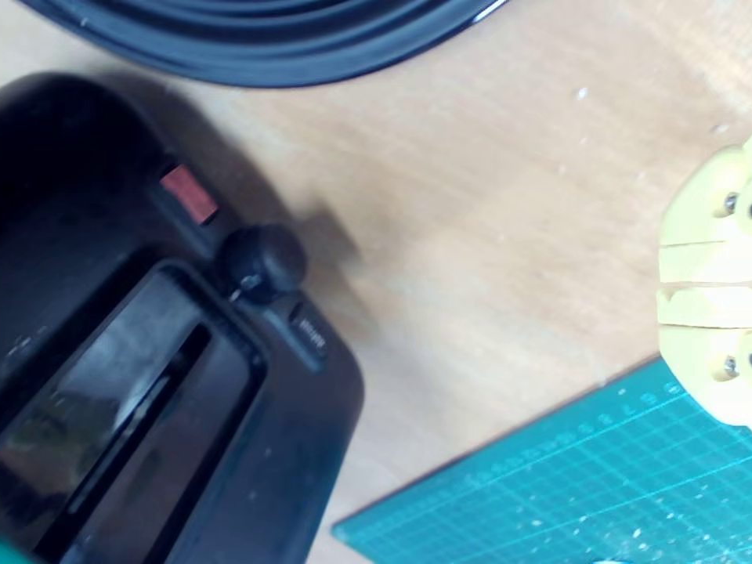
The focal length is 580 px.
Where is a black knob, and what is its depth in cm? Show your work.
Pixel: (264, 261)
Edges: (228, 278), (300, 244)
Span in pixels = sqrt((300 - 228)**2 + (278 - 244)**2) = 80 px
True span ~ 3.8 cm
Depth = focal length * true span / span in pixels = 580 * 3.8 / 80 = 27.6 cm
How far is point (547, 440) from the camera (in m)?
0.360
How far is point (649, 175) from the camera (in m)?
0.242
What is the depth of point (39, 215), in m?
0.211
